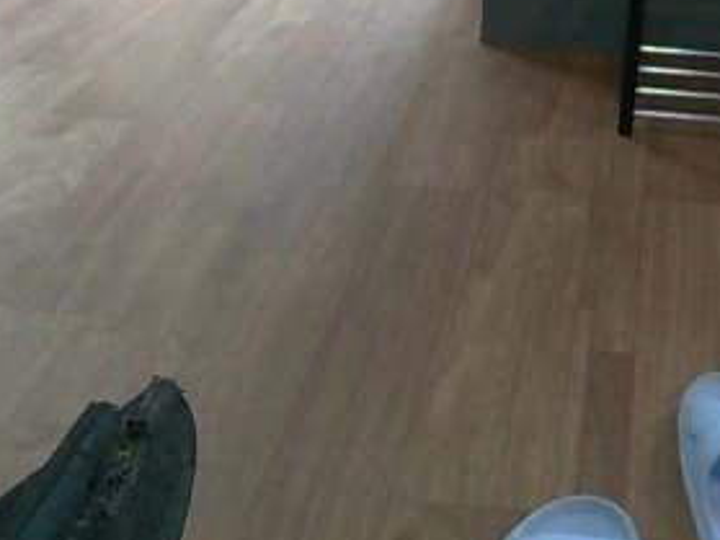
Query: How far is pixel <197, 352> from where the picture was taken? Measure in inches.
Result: 35.2 in or so.
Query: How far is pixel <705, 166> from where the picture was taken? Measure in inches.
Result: 41.9 in or so.
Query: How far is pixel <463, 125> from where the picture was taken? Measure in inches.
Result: 46.5 in or so.
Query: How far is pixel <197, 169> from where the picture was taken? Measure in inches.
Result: 45.5 in or so.
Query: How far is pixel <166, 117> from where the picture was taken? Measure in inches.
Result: 49.6 in or so.
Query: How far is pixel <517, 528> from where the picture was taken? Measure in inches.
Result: 27.7 in or so.
